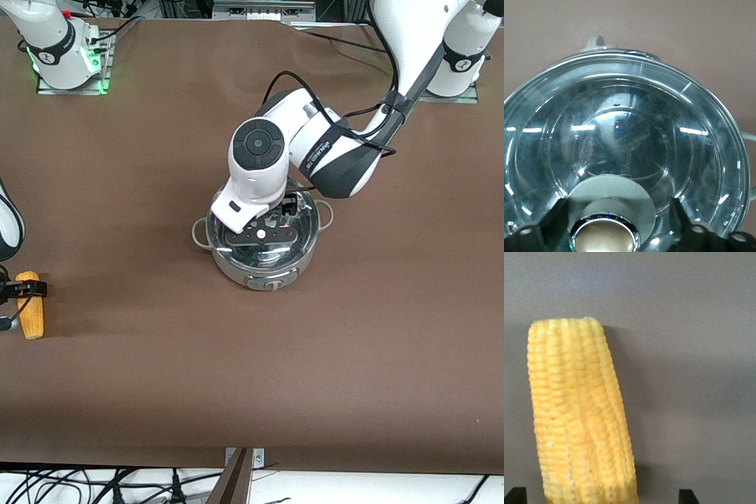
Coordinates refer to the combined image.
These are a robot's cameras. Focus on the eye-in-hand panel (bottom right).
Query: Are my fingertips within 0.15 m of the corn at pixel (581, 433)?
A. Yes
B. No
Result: A. Yes
